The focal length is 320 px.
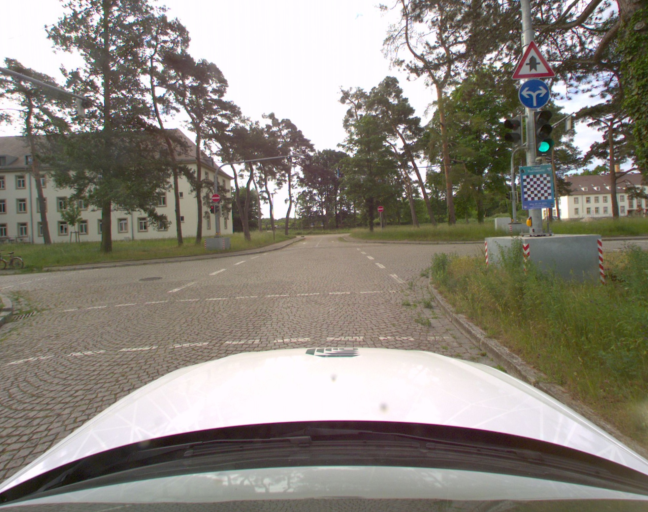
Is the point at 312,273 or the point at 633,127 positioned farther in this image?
the point at 312,273

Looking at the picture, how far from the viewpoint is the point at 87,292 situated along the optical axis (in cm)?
951

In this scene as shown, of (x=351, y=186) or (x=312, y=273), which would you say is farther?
(x=351, y=186)

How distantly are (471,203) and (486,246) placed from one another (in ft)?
103

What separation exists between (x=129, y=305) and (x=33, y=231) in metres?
55.5

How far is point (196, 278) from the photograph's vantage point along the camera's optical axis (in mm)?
10879

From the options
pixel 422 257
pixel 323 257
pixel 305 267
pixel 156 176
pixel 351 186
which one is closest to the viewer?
pixel 305 267

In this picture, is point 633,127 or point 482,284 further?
point 633,127

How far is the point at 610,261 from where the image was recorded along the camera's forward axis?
14.4ft

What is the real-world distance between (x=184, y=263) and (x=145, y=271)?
289 centimetres

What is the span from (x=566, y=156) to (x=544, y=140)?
60.2 metres

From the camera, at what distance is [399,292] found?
7216 mm

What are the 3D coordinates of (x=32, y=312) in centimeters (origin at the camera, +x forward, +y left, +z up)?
(785, 692, -131)

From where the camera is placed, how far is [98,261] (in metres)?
18.6

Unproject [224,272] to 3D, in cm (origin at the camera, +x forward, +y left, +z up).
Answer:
(1198, 367, -57)

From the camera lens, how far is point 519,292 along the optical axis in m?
4.46

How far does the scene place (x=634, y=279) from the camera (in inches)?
176

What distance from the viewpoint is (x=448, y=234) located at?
25.8m

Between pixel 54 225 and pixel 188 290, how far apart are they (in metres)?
52.7

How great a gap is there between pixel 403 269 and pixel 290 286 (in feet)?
13.9

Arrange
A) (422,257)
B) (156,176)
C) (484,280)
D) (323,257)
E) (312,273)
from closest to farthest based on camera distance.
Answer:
1. (484,280)
2. (312,273)
3. (422,257)
4. (323,257)
5. (156,176)

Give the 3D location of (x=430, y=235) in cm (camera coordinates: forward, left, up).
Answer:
(2689, -905, 175)

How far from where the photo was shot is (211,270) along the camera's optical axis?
1280 centimetres
